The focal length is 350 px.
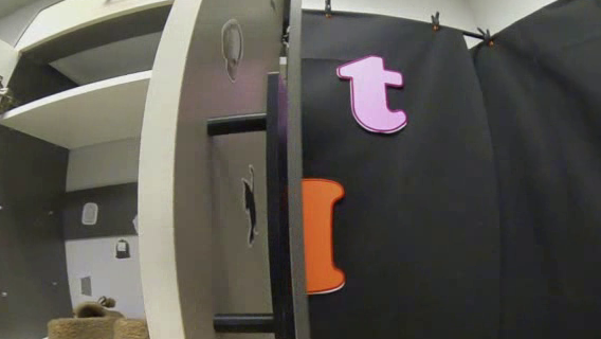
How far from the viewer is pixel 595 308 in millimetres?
543

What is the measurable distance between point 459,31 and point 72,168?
142.6 cm

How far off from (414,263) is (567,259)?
0.445 metres

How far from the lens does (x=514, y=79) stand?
1001 millimetres

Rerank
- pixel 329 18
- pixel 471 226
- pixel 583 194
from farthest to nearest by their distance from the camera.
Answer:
pixel 329 18, pixel 471 226, pixel 583 194

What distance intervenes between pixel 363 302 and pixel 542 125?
0.819m

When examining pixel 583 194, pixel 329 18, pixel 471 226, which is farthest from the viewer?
pixel 329 18

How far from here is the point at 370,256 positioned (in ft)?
2.762

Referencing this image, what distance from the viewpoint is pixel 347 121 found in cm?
97.1

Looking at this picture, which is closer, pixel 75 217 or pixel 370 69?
pixel 75 217

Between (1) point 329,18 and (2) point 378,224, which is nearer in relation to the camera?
(2) point 378,224

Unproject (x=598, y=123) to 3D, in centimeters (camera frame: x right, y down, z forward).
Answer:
(77.8, -22.4, 65.4)

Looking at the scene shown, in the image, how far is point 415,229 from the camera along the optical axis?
0.866 metres

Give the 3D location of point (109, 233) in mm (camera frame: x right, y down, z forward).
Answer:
(-443, 134, 682)

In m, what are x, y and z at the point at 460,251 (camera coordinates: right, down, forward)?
(0.450, 0.242, 0.846)

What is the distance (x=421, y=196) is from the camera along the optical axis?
35.37 inches

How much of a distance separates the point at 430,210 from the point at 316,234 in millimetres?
326

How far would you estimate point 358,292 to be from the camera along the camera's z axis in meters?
0.812

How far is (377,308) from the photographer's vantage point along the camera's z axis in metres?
0.797

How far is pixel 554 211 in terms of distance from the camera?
0.749 metres

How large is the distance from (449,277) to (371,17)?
1.069 meters

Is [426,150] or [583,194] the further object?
[426,150]

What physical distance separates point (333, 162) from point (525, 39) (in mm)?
895
